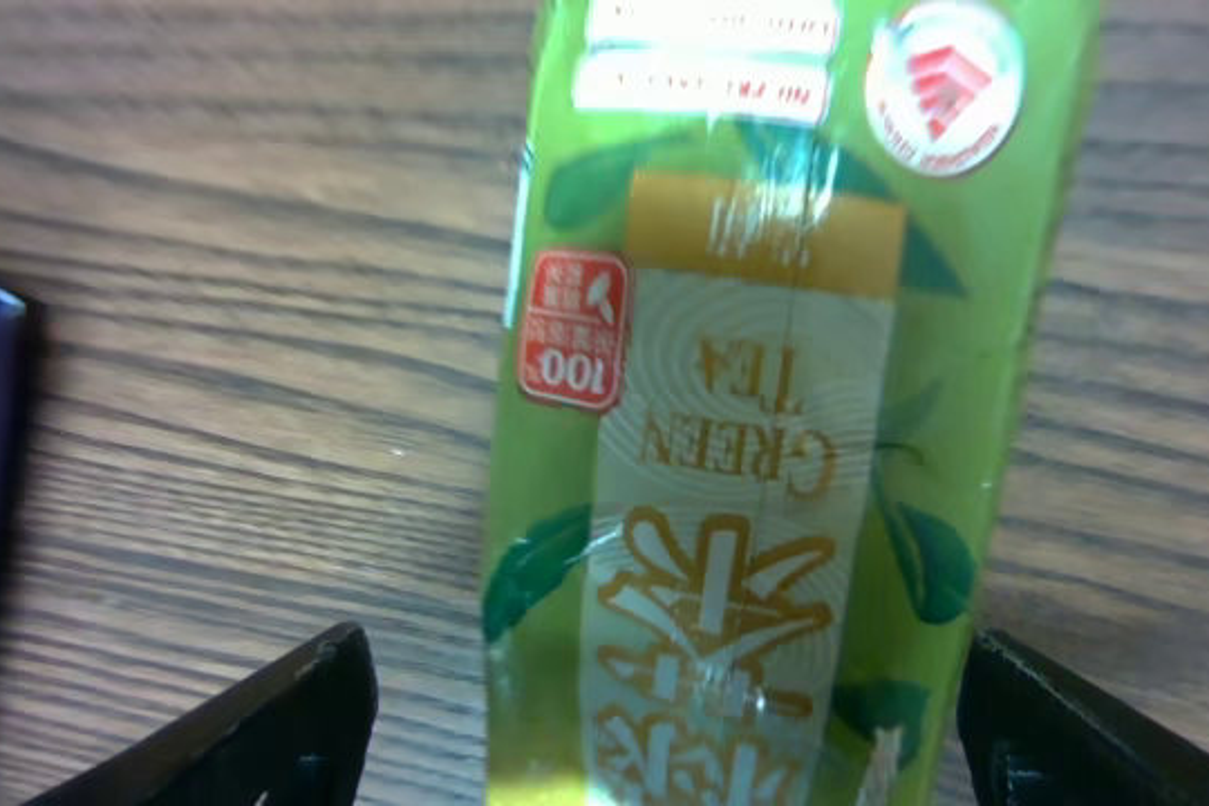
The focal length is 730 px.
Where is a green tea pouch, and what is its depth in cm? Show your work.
Pixel: (800, 153)
Endpoints: (502, 374), (1012, 422)
Span in pixels = √((1012 - 502)² + (422 - 374)²) = 512 px
Actual span ≈ 5.1 cm
Depth = focal length · actual span / span in pixels = 730 · 5.1 / 512 = 7.3 cm
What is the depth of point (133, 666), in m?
0.130
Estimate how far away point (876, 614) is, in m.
0.071
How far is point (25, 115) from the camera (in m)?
0.123
